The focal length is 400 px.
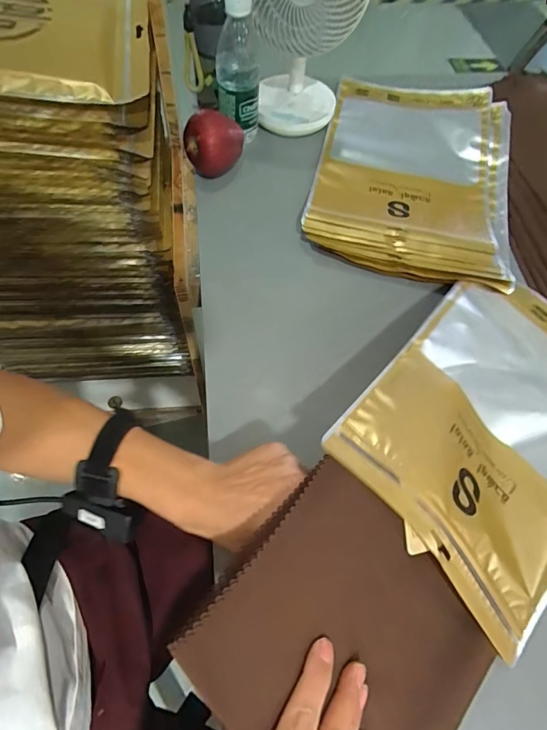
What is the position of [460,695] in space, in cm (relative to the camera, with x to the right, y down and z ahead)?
(14.0, 24.9, 30.4)

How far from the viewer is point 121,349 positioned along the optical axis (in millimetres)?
712

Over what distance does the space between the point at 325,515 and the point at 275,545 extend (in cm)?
4.7

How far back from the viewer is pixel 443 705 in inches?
11.74

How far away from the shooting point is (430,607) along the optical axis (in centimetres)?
31.3

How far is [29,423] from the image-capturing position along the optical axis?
305 mm

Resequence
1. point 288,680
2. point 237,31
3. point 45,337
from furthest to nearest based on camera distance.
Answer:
1. point 45,337
2. point 237,31
3. point 288,680

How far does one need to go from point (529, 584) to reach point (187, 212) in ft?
1.845

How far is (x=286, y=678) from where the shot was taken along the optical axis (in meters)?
0.246

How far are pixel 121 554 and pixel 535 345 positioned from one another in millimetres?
513

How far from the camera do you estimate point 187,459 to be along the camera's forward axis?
1.096 feet

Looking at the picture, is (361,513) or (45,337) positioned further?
(45,337)

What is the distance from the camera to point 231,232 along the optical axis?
0.540 metres

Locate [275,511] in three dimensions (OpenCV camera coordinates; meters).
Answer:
(0.000, 0.112, 0.301)

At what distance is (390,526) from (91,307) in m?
0.522

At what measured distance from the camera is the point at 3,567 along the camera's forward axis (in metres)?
0.325

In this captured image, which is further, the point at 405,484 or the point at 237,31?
the point at 237,31

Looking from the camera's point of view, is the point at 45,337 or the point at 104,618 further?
the point at 45,337

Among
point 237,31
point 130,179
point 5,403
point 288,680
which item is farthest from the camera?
point 237,31

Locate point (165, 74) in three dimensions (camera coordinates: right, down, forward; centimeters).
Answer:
(-14.1, -37.3, 51.3)

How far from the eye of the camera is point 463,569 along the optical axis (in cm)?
31.9

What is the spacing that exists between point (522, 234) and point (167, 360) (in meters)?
0.612

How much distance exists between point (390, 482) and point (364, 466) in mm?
24
